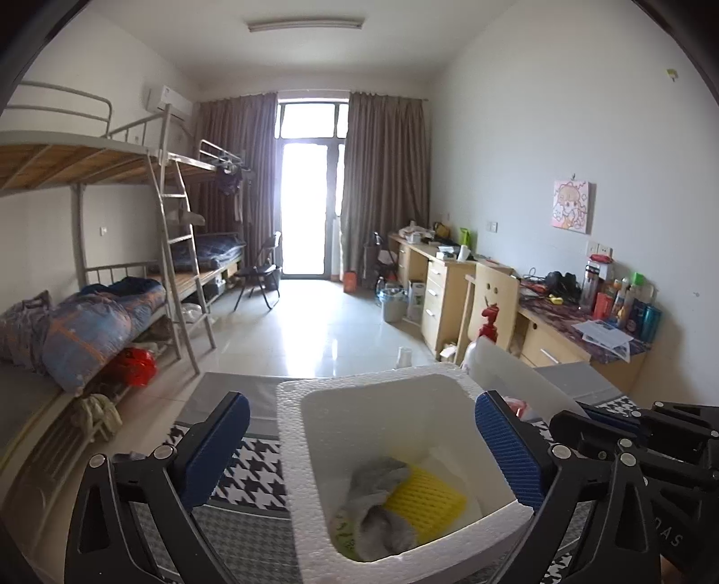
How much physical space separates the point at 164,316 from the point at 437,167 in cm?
347.5

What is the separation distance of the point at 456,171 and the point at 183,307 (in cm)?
304.5

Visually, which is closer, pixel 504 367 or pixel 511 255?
pixel 504 367

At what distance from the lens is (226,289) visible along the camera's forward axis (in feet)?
10.52

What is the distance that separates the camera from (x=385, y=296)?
2624mm

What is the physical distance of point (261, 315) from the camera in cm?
263.5

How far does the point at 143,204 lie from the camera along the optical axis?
2170mm

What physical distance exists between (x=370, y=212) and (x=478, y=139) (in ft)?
5.80

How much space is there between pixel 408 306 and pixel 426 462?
95.24 inches

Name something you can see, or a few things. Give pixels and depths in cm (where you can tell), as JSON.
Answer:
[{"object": "grey cloth", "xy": [377, 507]}, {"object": "yellow ridged sponge", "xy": [427, 498], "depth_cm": 20.8}, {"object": "white foam box", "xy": [291, 449], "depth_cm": 15.8}, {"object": "tilted panel", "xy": [517, 378], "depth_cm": 14.2}]

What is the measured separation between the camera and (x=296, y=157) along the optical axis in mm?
3292

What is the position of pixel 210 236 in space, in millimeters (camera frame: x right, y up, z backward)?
(-2013, 1008, -3192)

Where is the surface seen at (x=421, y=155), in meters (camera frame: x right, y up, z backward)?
(0.826, 2.157, -3.303)

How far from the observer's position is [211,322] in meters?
2.39

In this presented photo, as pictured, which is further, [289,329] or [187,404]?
[289,329]

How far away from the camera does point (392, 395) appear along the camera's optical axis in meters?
0.24

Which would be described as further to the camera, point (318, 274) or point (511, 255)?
point (318, 274)

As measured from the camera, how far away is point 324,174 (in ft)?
11.24
